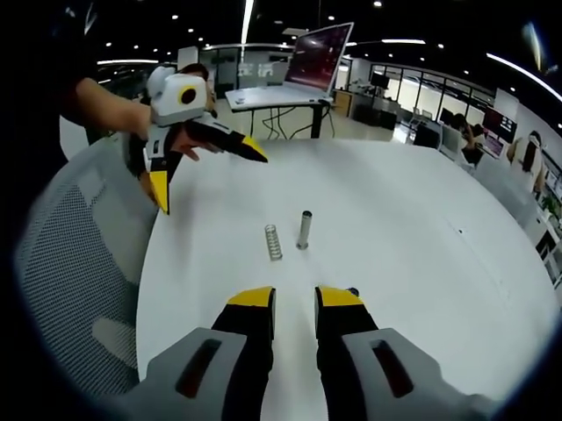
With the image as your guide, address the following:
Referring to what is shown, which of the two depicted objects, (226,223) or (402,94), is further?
(402,94)

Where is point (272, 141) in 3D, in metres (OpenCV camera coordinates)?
(-0.050, -0.206, 0.551)

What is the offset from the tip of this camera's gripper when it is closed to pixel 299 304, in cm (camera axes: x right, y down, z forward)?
(0.7, 4.2, 5.5)

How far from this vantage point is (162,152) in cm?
16.8

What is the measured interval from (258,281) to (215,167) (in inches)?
11.92

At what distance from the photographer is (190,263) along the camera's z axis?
207 millimetres

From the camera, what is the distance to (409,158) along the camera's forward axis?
0.58 meters

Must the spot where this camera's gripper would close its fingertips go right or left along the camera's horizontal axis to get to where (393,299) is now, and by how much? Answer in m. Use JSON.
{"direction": "right", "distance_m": 0.125}

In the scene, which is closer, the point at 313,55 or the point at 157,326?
the point at 157,326

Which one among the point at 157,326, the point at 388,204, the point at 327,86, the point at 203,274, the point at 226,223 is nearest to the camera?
the point at 157,326

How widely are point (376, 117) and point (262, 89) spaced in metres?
4.55

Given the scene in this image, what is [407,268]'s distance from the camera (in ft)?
0.71

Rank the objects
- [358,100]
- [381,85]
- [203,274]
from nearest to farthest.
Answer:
[203,274] → [381,85] → [358,100]

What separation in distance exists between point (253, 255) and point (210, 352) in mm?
179

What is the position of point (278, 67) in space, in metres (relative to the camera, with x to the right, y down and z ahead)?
(-0.279, -3.906, 4.113)

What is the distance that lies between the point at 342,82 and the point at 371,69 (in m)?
1.19

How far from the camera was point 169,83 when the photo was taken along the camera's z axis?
0.15 meters

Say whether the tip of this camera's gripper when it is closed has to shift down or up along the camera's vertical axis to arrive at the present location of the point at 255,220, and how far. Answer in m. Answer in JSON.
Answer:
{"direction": "up", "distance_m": 0.043}

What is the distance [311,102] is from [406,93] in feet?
19.33

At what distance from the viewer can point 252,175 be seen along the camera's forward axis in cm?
38.1

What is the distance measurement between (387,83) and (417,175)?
448.5 centimetres

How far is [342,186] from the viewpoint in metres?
0.37

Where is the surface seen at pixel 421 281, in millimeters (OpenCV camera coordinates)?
(187, 104, 197)

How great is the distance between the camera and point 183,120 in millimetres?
192

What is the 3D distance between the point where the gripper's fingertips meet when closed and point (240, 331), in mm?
65

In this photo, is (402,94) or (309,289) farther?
(402,94)

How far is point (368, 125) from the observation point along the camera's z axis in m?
3.99
